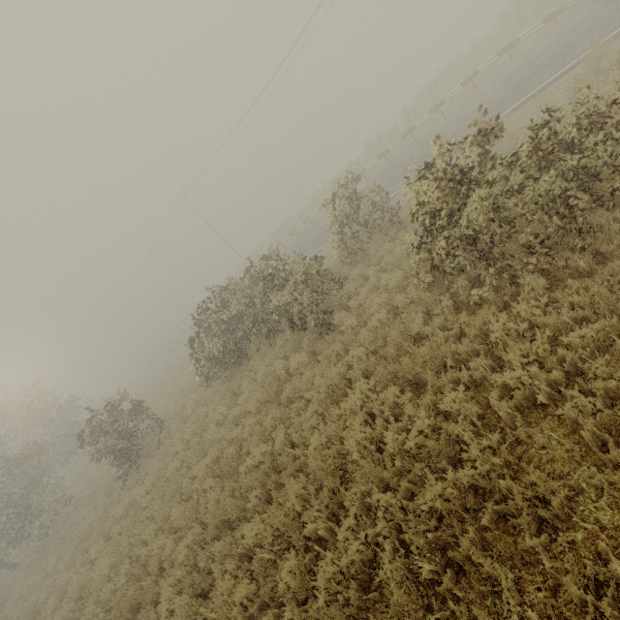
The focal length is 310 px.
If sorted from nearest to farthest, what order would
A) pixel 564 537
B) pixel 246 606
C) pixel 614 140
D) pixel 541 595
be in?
pixel 541 595, pixel 564 537, pixel 614 140, pixel 246 606

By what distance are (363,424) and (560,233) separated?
5.12m

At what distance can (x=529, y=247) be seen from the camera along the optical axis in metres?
5.30

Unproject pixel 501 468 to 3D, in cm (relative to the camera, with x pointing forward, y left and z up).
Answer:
(414, -255, -211)

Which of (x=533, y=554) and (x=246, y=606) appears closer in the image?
(x=533, y=554)

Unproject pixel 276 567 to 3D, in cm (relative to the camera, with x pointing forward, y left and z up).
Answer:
(570, 61, -473)

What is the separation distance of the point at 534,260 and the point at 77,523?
21779 mm

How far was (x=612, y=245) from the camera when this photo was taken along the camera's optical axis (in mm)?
4859

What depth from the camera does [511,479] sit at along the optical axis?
3.97 meters

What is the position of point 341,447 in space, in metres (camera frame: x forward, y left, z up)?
(6.18, -0.63, -2.73)

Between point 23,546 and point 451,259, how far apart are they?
31504mm

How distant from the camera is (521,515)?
11.5 ft

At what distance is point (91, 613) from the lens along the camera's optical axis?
898 cm

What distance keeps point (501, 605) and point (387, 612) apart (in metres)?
1.46

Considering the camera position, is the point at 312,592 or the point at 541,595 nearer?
the point at 541,595

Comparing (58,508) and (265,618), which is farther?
(58,508)

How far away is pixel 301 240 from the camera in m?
25.1

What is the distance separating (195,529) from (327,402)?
4685mm

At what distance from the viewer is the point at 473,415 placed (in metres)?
4.54

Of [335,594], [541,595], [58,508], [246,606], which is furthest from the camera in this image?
[58,508]

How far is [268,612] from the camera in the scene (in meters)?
4.80
